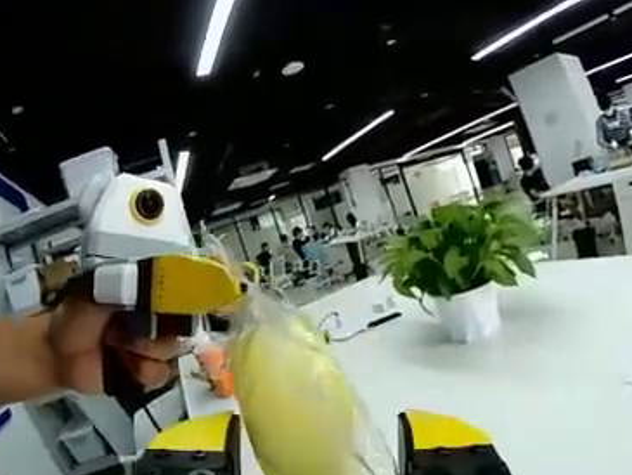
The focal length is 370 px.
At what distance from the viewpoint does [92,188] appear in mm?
229

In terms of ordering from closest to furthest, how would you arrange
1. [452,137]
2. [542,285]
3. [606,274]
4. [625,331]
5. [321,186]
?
[625,331], [606,274], [542,285], [452,137], [321,186]

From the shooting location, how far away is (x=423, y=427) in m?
0.09

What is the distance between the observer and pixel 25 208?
9.276 ft

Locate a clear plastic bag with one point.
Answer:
[310,444]

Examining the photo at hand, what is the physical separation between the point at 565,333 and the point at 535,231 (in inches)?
9.16

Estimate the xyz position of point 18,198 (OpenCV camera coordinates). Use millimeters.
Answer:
(-2909, -423, 2679)

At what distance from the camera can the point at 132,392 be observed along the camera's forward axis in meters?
0.22

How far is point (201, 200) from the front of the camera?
5729 millimetres

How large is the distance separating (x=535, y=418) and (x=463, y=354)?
0.31m

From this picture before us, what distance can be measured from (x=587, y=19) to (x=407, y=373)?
5276 millimetres

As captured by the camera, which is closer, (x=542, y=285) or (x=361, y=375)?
(x=361, y=375)

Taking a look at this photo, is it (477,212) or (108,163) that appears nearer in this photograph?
(477,212)

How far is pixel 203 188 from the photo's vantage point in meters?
5.70

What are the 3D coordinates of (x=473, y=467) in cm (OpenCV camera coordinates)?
(3.8, 5.5, 6.9)

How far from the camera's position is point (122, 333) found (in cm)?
21.4

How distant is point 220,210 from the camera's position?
583.6cm

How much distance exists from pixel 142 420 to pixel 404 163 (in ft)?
17.13
